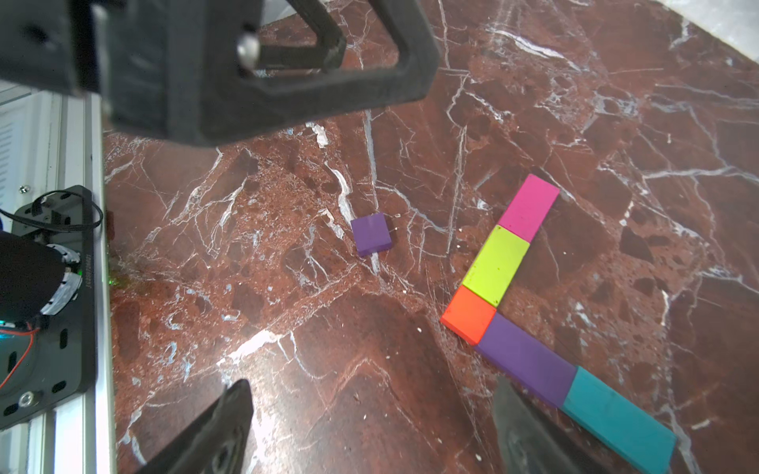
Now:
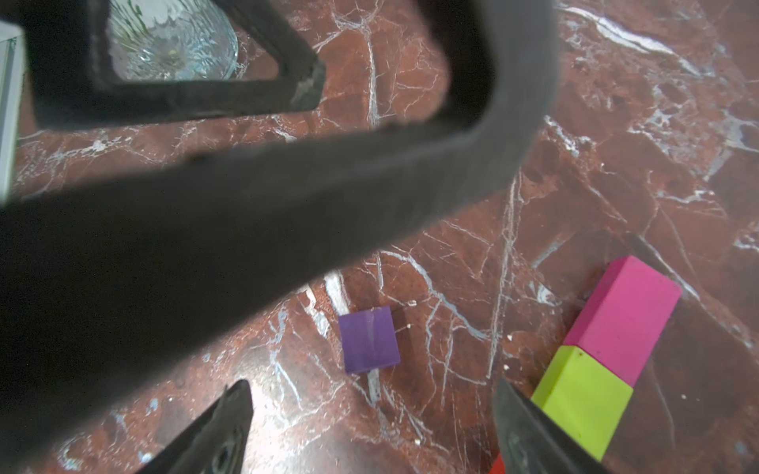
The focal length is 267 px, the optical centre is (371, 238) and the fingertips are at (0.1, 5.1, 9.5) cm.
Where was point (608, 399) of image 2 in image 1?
[515, 250]
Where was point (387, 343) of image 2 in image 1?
[382, 232]
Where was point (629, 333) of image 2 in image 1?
[528, 215]
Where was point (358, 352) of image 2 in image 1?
[364, 238]
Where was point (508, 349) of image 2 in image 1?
[459, 236]
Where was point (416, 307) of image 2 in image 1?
[400, 217]
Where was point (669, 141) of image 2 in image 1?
[560, 111]
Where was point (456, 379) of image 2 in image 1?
[427, 255]
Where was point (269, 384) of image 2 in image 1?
[306, 269]
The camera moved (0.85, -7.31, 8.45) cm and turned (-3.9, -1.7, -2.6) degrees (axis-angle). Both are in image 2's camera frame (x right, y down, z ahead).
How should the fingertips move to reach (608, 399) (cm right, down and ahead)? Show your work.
Match in image 1: (515, 250)
Lens distortion: small
Corrected for the turn = (515, 250) rotated by (3.9, 1.7, 2.6) degrees = (525, 239)
Parallax in y = 239 − 399 = -160 px
Pixels from centre = 239 − 238 = 1 px
Depth = (focal length × move down − pixels from centre × move ahead) / parallax = (267 × (-7.31) − 1 × 8.45) / (-160) = (-1951.77 − 8.45) / (-160) = -1960.22 / (-160) = 12.3 cm
Right of the camera ≈ 11.0 cm
Down from the camera ≈ 7.0 cm
From the fingertips = (right, down, depth) − fingertips = (11.0, 7.0, 12.3) − (0.1, 5.1, 9.5) = (10.9, 1.9, 2.8) cm
Between the fingers? no
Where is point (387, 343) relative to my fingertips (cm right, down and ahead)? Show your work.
Match in image 1: (382, 232)
Lens distortion: small
Corrected for the turn = (382, 232) rotated by (3.9, 1.7, 2.6) degrees = (391, 214)
Parallax in y = 214 − 343 = -129 px
Pixels from centre = 214 − 238 = -24 px
Depth = (focal length × move down − pixels from centre × move ahead) / parallax = (267 × (-7.31) − (-24) × 8.45) / (-129) = (-1951.77 − (-202.8)) / (-129) = -1748.97 / (-129) = 13.6 cm
Right of the camera ≈ 0.8 cm
Down from the camera ≈ 5.0 cm
From the fingertips = (right, down, depth) − fingertips = (0.8, 5.0, 13.6) − (0.1, 5.1, 9.5) = (0.7, -0.1, 4.1) cm
Between the fingers? no
